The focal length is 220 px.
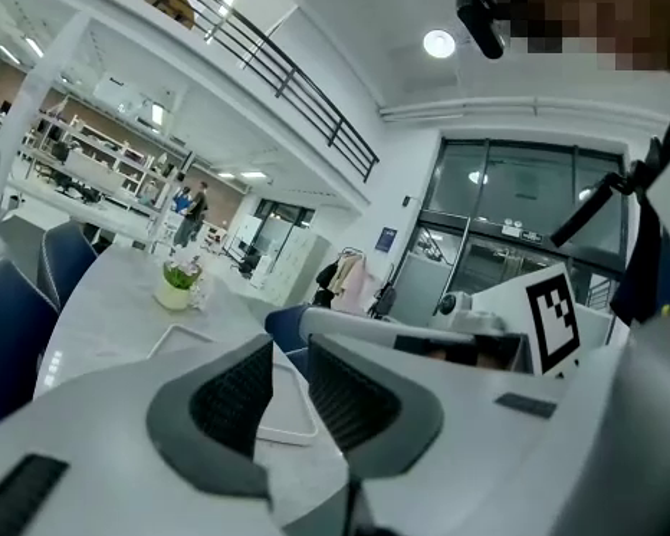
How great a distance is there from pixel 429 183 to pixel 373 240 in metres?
1.59

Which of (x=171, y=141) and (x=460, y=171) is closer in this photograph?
(x=171, y=141)

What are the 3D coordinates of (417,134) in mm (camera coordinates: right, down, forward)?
(1901, -2802, 4172)

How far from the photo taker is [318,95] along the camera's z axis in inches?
118.77

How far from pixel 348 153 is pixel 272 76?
6.749 feet

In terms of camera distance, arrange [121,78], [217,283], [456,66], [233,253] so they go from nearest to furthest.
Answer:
[217,283] → [121,78] → [456,66] → [233,253]

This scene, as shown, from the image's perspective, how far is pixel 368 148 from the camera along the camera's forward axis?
420.3cm

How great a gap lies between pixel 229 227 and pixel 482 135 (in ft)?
21.95

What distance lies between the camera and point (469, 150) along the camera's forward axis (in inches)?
149.57

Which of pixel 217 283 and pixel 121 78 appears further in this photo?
pixel 121 78

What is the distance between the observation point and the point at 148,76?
173.1 centimetres

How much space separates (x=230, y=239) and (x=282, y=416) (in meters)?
6.11

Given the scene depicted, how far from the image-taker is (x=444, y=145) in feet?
13.46

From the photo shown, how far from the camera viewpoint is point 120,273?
1.834 ft

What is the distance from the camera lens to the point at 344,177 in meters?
3.78

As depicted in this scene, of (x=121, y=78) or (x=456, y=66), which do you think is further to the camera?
(x=456, y=66)

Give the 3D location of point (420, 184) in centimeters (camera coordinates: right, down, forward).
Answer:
(166.6, -152.6, 392.4)

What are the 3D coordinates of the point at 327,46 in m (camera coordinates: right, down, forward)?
(0.067, -4.024, 2.833)

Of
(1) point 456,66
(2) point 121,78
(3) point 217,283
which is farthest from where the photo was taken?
(1) point 456,66

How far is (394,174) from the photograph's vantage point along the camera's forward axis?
429.3 cm

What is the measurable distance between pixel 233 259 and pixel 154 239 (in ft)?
11.85

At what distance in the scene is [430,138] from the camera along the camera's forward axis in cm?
397.7

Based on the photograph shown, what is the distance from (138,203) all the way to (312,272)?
345.5cm
